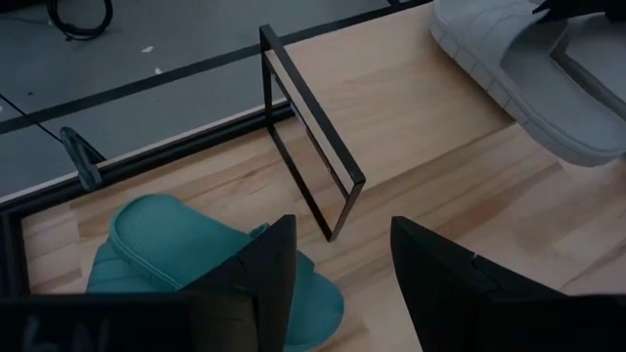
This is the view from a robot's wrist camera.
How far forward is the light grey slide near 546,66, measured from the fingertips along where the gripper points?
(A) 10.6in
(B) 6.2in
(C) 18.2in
(A) 10.6in

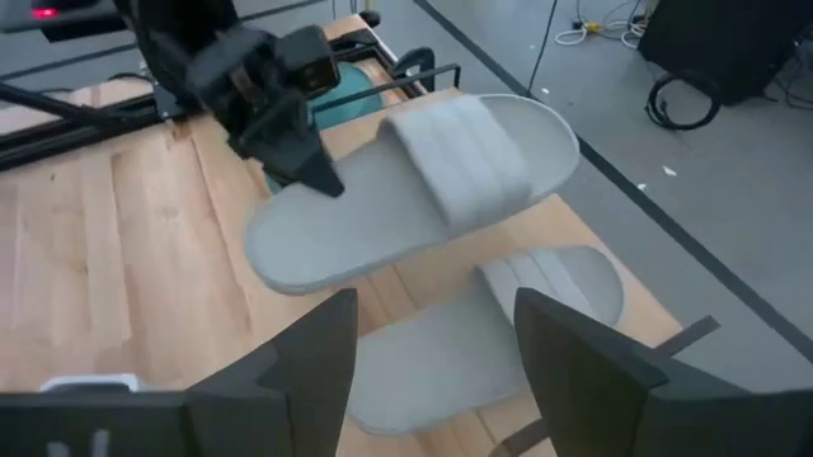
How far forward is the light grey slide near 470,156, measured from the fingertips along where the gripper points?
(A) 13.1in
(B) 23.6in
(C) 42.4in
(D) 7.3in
(D) 7.3in

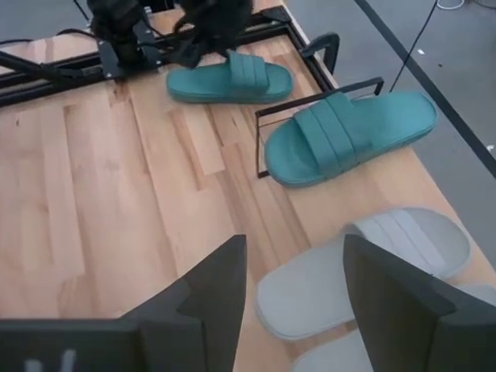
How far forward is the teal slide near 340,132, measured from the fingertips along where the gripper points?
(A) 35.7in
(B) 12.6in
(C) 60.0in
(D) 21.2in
(B) 12.6in

